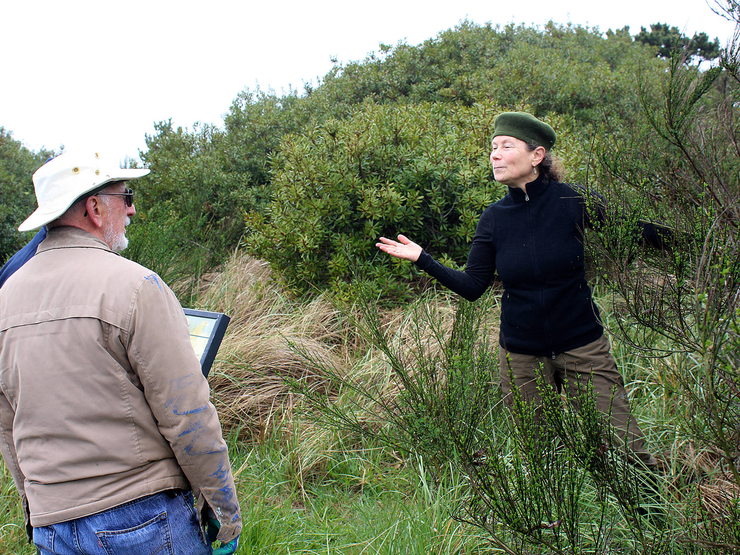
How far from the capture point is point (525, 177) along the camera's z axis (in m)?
2.94

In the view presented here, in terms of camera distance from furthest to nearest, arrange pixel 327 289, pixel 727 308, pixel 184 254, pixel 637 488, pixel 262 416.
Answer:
1. pixel 184 254
2. pixel 327 289
3. pixel 262 416
4. pixel 637 488
5. pixel 727 308

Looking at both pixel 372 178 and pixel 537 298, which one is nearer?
pixel 537 298

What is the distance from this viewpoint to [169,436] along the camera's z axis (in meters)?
1.69

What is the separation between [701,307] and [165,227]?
625cm

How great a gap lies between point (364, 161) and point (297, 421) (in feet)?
8.95

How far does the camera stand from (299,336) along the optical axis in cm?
491

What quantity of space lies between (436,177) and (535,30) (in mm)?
10641

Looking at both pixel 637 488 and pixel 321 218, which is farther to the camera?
pixel 321 218

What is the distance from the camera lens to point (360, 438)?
3.83 m

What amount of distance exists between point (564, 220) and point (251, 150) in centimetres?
744

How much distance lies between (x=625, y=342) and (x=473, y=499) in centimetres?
96

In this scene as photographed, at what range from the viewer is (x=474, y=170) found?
5.15 metres

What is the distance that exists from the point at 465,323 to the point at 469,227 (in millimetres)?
2062

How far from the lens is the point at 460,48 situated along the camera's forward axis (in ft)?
35.3

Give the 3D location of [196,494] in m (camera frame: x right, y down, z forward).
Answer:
(-0.56, 0.70, 1.80)

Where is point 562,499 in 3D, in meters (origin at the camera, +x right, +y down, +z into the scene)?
(0.62, 0.71, 1.83)

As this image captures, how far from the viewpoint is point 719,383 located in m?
1.80

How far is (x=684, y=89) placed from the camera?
3.23 metres

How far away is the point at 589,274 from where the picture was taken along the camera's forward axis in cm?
504

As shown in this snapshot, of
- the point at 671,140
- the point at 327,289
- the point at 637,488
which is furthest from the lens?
the point at 327,289

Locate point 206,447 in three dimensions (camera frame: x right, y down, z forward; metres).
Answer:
(-0.50, 0.52, 1.72)

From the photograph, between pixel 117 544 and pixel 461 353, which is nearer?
pixel 117 544
